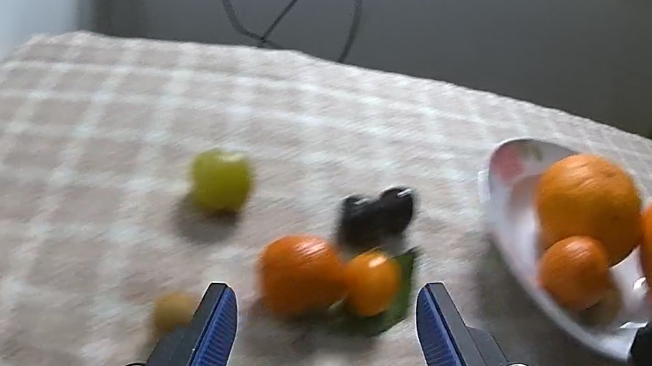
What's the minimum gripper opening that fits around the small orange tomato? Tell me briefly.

My estimate is 0.024 meters.

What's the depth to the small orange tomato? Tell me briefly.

Around 0.181 meters.

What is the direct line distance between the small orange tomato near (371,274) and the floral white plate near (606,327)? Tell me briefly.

About 0.142 meters, straight-line.

